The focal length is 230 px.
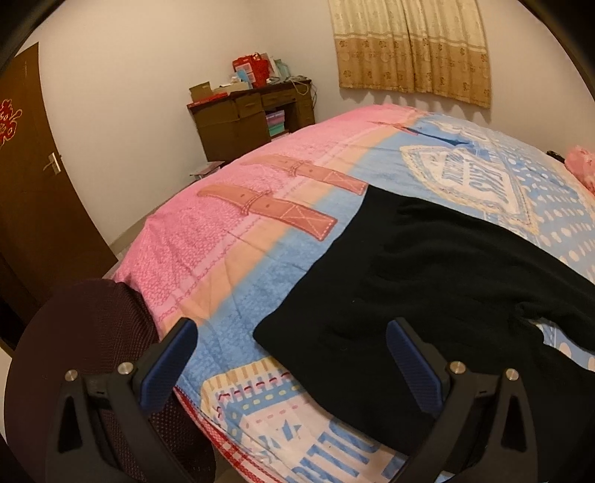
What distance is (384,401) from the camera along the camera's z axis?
13.8 centimetres

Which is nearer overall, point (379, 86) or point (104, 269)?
point (104, 269)

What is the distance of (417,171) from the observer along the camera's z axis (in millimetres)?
382

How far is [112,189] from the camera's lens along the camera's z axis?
4.459 feet

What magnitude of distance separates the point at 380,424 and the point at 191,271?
27.5cm

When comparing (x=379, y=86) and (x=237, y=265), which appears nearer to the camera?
(x=237, y=265)

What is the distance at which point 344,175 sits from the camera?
1.252 feet

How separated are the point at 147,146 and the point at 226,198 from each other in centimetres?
175.5

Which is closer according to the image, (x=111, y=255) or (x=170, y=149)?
(x=111, y=255)

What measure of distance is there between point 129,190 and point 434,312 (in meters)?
2.059

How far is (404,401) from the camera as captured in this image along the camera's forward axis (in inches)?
5.23

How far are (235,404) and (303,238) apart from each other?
20.7 centimetres

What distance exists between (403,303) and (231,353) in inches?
6.81

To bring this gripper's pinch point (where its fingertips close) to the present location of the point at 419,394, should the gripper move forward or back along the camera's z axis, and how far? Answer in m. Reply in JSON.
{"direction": "back", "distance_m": 0.065}

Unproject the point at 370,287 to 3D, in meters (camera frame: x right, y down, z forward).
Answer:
(0.075, 0.032, 0.206)

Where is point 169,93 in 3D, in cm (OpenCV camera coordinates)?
(-106.5, -139.6, 140.1)

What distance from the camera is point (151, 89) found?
125.9cm

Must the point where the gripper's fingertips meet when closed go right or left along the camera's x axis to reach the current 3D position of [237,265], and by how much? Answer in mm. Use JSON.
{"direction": "left", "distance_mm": 66}

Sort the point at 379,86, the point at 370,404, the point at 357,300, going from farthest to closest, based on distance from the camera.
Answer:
the point at 379,86 → the point at 357,300 → the point at 370,404

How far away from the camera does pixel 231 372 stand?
195 mm

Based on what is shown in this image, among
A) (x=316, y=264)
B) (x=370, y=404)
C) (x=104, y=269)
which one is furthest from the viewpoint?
(x=104, y=269)

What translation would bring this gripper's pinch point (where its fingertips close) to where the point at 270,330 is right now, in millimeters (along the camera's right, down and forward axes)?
(-18, 36, 72)

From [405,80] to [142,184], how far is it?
250.1 cm

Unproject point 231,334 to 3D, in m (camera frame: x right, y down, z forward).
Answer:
(-0.062, 0.085, 0.221)

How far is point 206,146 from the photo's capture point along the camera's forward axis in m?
1.854

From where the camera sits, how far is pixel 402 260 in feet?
0.733

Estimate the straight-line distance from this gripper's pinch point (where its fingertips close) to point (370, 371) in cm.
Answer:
9.1
